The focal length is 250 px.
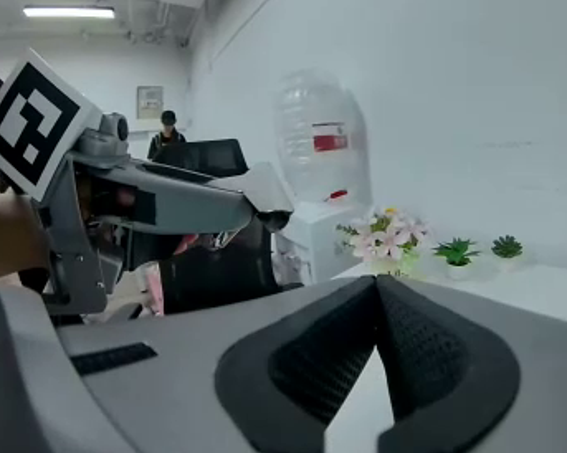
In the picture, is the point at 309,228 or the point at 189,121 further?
the point at 189,121

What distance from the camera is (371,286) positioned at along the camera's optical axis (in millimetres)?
105

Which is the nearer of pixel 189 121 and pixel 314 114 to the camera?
pixel 314 114

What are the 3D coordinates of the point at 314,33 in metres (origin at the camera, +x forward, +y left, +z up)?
(1.001, -0.093, 0.932)

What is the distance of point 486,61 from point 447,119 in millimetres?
208

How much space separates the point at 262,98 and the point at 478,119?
1.485m

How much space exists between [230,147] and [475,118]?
81.8cm

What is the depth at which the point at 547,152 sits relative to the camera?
351mm

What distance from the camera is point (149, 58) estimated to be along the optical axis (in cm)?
388.2

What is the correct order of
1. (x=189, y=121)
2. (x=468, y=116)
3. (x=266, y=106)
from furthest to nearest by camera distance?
(x=189, y=121) → (x=266, y=106) → (x=468, y=116)

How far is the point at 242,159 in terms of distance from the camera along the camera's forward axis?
0.892m

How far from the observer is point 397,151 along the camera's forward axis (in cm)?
76.5

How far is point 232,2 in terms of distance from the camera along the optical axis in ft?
6.533

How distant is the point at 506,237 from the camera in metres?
0.442

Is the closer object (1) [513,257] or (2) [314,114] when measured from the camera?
(1) [513,257]

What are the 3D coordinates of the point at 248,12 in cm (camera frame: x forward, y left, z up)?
(165.0, 42.5, 168.7)

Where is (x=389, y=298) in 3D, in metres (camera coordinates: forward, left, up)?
(0.098, -0.041, -0.031)

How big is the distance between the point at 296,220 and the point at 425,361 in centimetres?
83.6

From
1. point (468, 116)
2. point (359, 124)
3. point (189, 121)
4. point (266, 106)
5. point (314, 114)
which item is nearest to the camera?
point (468, 116)

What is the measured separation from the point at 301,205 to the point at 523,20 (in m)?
0.954

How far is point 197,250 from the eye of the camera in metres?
1.004

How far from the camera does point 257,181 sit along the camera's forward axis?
0.648 feet

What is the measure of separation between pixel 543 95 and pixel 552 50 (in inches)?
4.69
